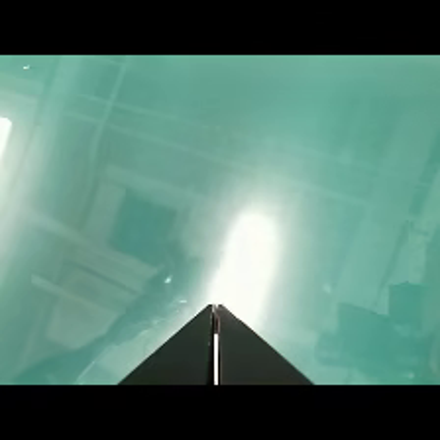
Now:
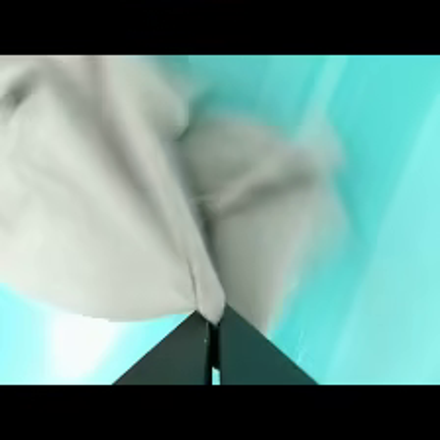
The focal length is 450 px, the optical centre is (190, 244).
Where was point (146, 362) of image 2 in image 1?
on the gripper
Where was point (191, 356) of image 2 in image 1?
on the gripper
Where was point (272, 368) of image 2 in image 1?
on the gripper
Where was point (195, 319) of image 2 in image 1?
on the gripper
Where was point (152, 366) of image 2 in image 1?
on the gripper
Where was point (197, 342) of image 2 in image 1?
on the gripper
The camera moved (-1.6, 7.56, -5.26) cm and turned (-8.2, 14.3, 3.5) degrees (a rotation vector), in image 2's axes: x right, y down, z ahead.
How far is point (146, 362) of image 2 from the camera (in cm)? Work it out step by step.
In image 1: it moves with the camera, so can't triangulate
Depth ~ 11.6 cm
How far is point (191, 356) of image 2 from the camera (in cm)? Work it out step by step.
In image 1: it moves with the camera, so can't triangulate
Depth ~ 12.0 cm
